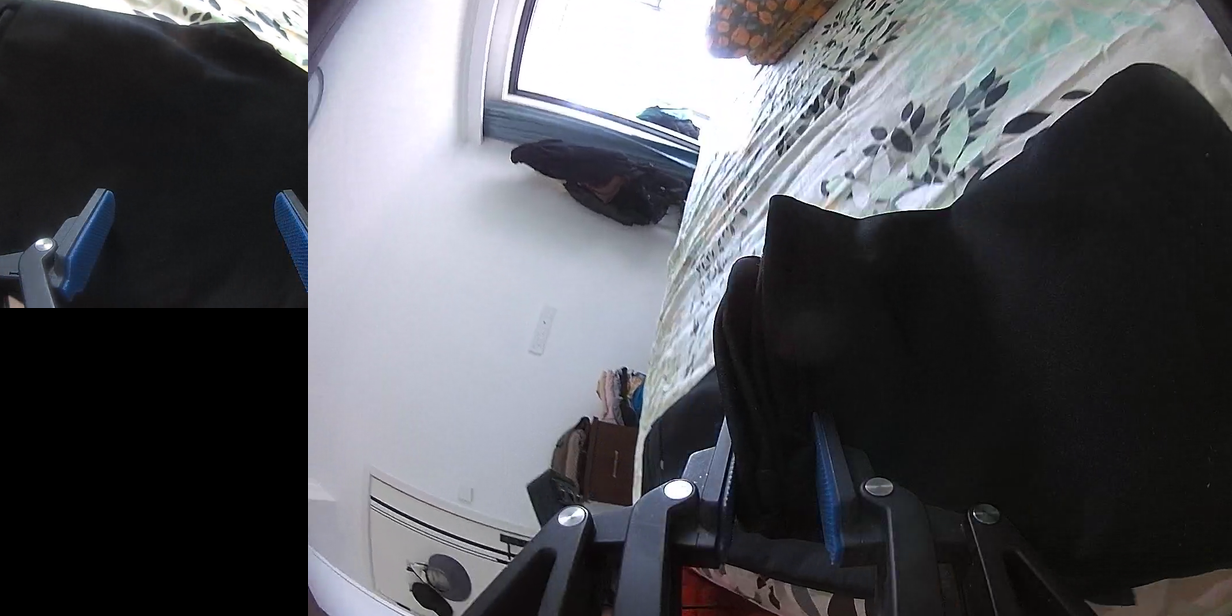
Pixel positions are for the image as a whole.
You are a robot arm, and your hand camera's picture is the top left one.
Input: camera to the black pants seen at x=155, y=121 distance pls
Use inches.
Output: ~6.4 in
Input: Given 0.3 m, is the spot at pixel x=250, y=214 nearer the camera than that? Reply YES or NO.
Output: YES
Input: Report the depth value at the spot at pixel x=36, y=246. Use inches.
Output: ~3.0 in
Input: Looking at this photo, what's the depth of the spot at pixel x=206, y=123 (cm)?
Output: ~17.8 cm
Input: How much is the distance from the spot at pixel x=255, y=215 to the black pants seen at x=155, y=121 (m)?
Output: ~0.094 m
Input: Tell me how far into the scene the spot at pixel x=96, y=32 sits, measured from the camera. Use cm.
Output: ~15.4 cm
